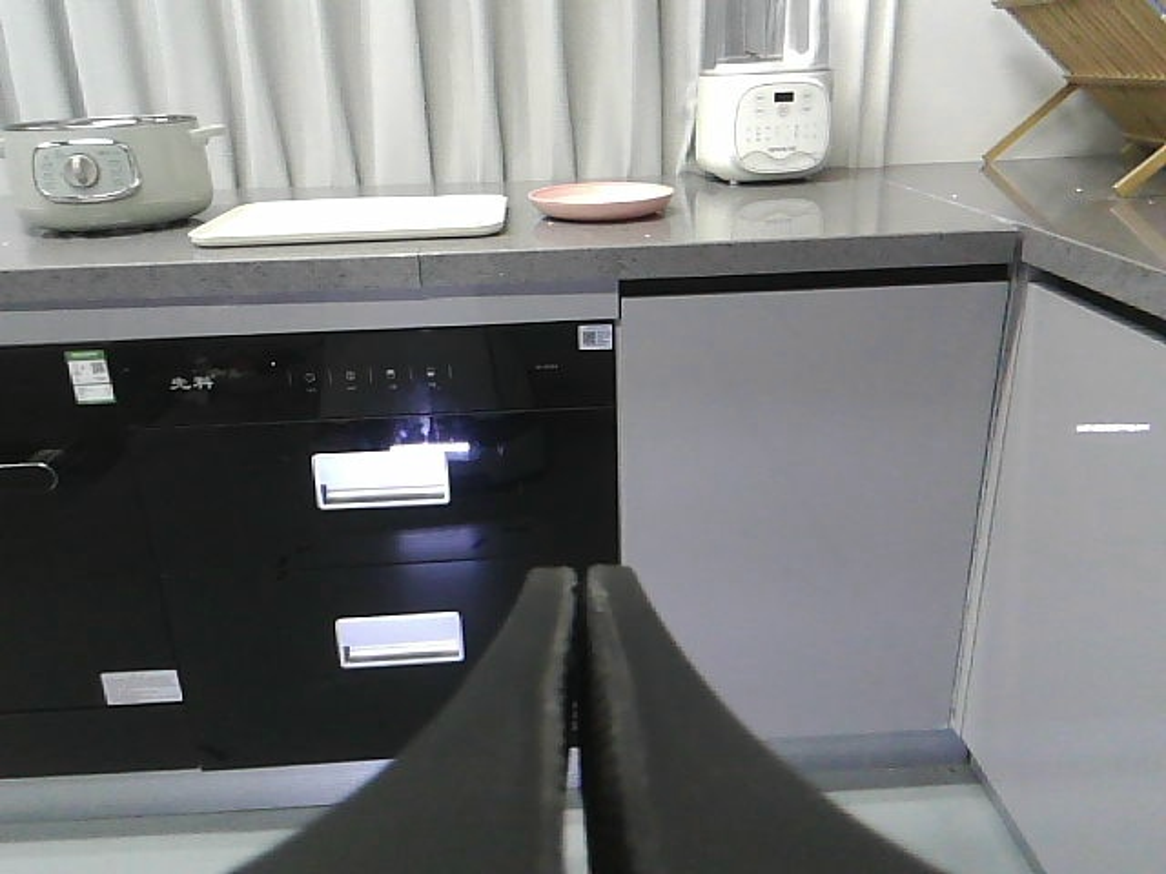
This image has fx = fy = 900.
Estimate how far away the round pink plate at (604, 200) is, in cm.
117.5
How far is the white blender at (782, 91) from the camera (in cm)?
140.2
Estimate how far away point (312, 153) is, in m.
1.60
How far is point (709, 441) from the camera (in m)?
1.12
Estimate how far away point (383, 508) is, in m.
1.15
